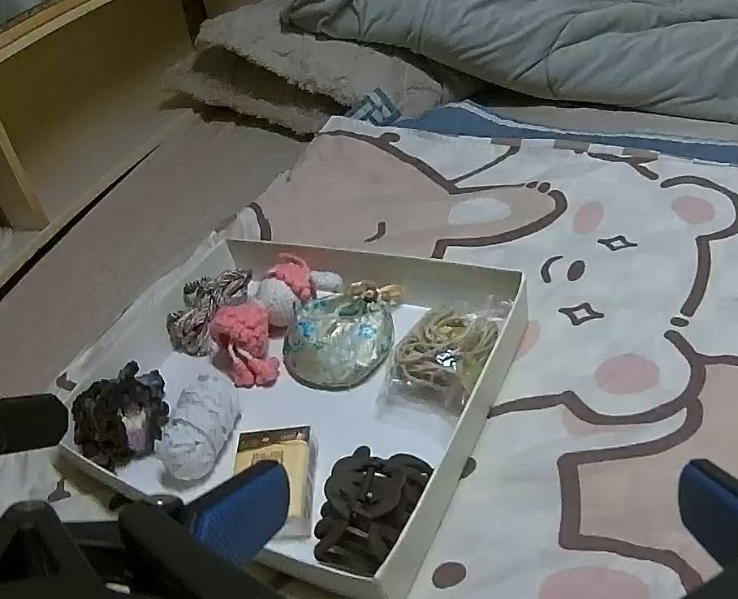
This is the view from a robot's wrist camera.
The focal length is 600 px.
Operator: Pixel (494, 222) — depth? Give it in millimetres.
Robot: 591 mm
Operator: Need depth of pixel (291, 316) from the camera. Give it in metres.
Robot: 0.52 m
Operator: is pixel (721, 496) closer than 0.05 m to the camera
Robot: no
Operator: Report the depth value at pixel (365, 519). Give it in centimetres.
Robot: 32 cm
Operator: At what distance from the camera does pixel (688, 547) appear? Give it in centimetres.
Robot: 29 cm
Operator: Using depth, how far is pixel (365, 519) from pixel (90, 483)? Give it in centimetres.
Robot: 25 cm
